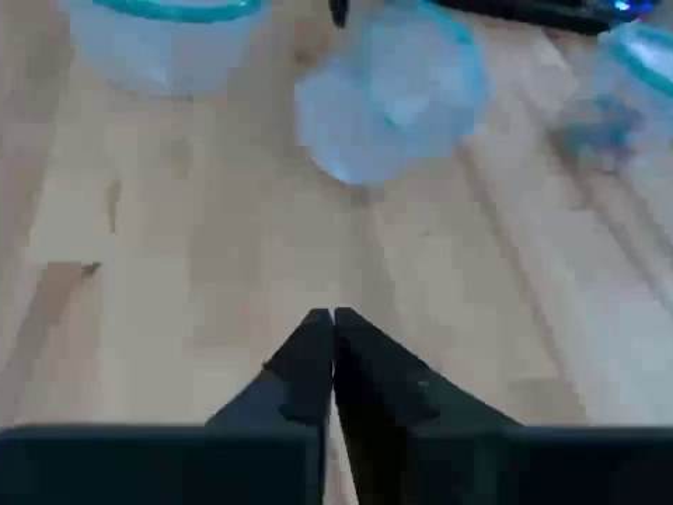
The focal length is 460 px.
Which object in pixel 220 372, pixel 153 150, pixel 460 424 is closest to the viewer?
pixel 460 424

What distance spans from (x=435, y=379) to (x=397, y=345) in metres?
0.01

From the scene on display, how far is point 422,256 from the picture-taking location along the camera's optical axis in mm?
288

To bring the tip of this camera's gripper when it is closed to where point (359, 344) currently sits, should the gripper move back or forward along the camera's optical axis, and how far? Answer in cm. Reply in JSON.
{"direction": "back", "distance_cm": 2.5}

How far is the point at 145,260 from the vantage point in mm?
234

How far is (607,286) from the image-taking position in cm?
31.6

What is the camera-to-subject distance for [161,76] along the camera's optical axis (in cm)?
30.5

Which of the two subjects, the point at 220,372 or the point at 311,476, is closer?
the point at 311,476

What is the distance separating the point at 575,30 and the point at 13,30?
1.991 feet

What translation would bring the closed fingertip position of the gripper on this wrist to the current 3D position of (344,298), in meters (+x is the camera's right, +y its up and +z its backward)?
(0.004, -0.006, -0.145)

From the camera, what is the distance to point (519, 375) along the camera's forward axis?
25.6cm

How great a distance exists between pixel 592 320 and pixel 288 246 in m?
0.19

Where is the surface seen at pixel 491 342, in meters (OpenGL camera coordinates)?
(0.086, -0.051, -0.264)

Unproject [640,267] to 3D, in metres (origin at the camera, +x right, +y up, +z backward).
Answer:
(0.212, -0.010, -0.337)

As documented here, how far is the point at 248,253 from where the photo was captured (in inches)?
10.01

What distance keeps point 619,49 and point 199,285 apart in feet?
1.27

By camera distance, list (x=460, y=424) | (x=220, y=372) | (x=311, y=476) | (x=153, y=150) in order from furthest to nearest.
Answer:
(x=153, y=150) > (x=220, y=372) > (x=460, y=424) > (x=311, y=476)

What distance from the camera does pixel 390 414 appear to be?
0.07 m

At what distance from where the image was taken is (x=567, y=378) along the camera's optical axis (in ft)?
0.86

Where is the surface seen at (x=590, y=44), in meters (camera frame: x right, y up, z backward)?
(0.301, 0.248, -0.568)

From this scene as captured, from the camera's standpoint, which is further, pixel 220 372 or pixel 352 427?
pixel 220 372

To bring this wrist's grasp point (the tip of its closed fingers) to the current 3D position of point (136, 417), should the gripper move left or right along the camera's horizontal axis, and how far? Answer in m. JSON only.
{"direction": "left", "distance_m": 0.087}

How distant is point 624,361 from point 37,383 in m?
0.32

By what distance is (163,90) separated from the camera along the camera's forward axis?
12.33 inches

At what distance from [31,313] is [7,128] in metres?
0.13

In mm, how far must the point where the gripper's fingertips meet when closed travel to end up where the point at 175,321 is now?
136

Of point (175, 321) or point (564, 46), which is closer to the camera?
point (175, 321)
